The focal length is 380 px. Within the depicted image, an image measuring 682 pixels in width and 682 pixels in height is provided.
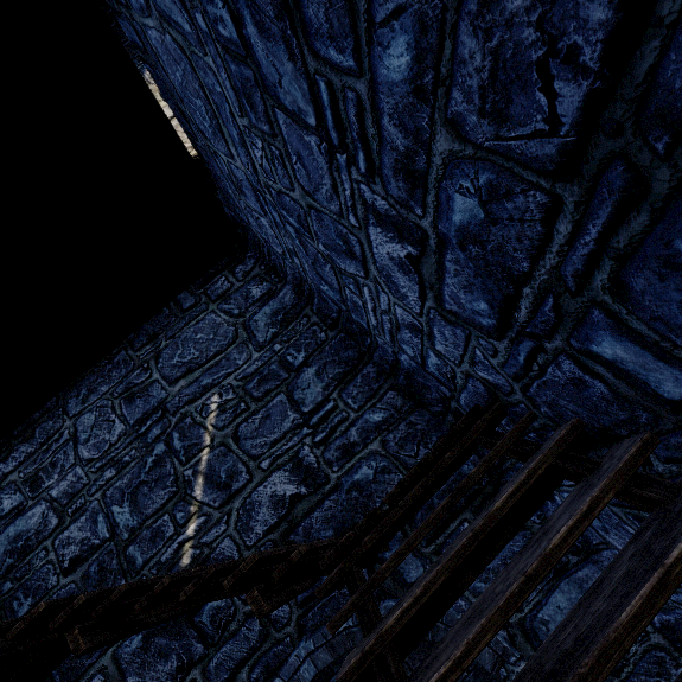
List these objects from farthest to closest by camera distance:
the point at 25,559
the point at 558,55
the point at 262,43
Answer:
the point at 25,559 > the point at 262,43 > the point at 558,55

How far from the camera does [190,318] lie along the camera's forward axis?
6.14m

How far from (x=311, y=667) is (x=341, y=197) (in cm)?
455

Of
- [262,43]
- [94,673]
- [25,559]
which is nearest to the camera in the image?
[262,43]

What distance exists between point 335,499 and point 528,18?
14.8 ft

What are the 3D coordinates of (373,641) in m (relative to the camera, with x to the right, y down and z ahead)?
(0.15, 1.45, 1.78)

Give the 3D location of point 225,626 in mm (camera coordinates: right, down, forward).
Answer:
(-1306, 3249, 4188)

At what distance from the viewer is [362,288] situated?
382 cm

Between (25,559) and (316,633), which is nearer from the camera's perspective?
(316,633)

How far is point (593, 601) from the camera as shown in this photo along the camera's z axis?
4.48 ft

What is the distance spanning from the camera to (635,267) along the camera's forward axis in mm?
1352

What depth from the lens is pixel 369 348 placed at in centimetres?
509

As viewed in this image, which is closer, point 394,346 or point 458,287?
point 458,287

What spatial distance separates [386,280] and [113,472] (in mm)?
4727

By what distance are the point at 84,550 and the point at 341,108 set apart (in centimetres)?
588

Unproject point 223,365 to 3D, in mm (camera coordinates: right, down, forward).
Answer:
(-1754, 380, 5655)

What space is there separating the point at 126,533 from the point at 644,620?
550 centimetres

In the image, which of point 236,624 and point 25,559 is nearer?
point 236,624

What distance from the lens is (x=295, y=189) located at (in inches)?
131

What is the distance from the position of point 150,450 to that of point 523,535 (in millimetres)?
4869

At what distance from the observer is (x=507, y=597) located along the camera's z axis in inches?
59.2

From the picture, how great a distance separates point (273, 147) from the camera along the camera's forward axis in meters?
3.08

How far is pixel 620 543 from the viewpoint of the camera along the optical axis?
3.24 m
